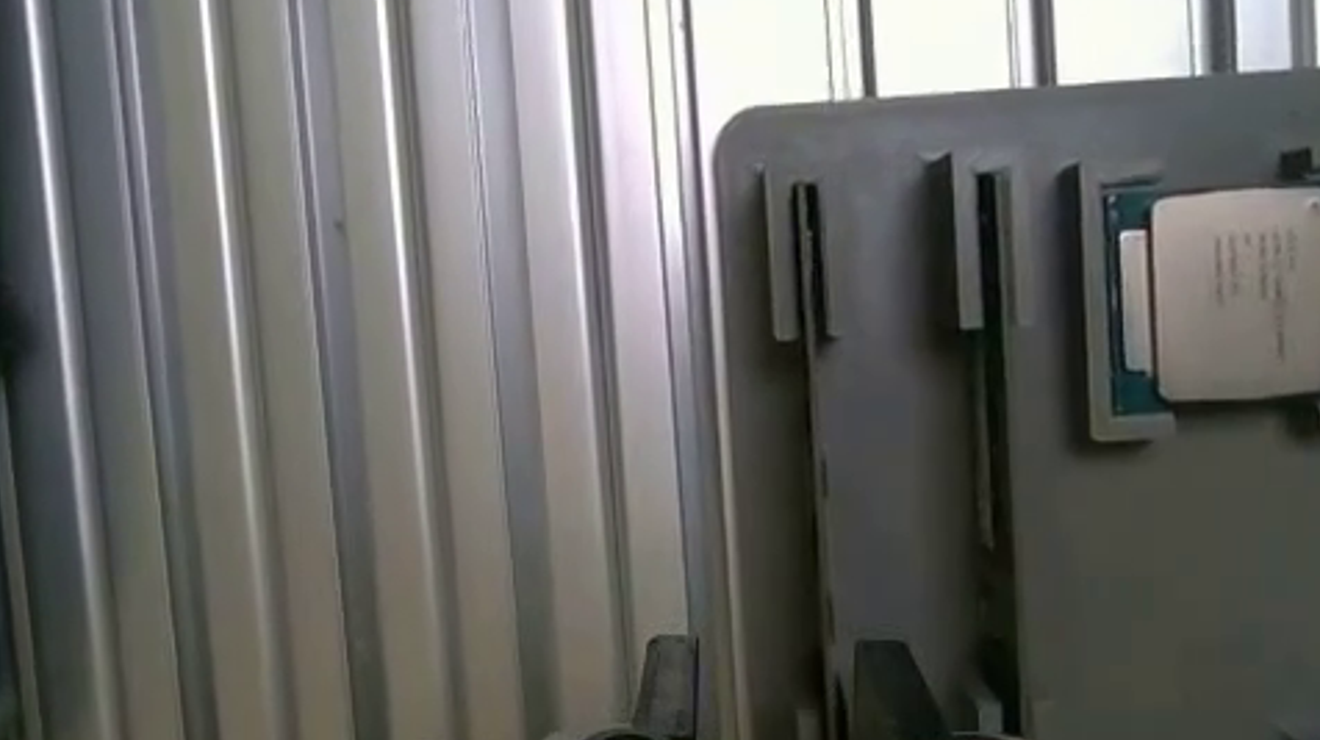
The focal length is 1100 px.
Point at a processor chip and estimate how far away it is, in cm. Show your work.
Pixel: (1246, 259)
Edges: (1245, 191), (1252, 398)
Apparent span = √((1252 - 1245)² + (398 - 191)²) = 207 px
Physical span ≈ 4.2 cm
Distance from the camera = focal length × physical span / apparent span = 1100 × 4.2 / 207 = 22.3 cm
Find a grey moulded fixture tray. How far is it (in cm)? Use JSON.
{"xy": [1166, 591], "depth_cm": 23.8}
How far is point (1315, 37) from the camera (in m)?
0.239
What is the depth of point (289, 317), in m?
0.251
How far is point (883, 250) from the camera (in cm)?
23.7
